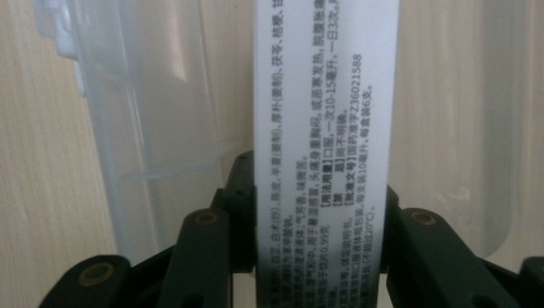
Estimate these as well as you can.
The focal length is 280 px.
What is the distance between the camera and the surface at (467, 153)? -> 0.169 metres
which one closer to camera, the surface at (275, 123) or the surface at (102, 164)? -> The surface at (275, 123)
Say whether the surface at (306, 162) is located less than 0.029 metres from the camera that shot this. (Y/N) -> N
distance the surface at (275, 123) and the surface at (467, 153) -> 0.161 metres
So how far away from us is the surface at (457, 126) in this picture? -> 0.166 metres
